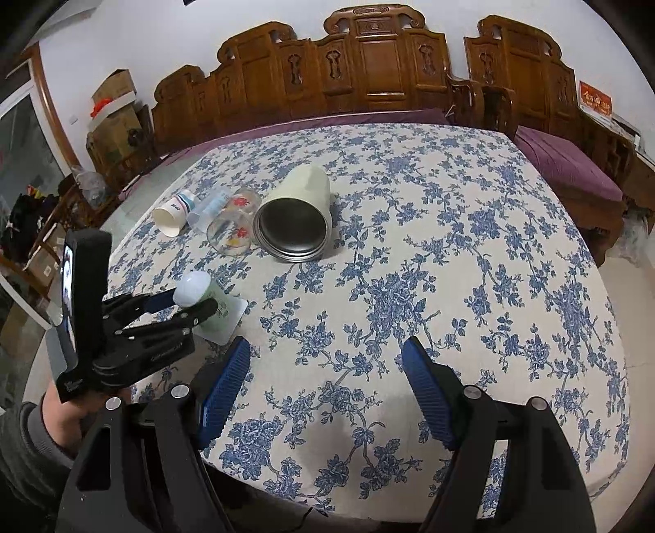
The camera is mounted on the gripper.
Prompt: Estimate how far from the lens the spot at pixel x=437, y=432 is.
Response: Looks like 0.07 meters.

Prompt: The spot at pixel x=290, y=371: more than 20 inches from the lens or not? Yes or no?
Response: no

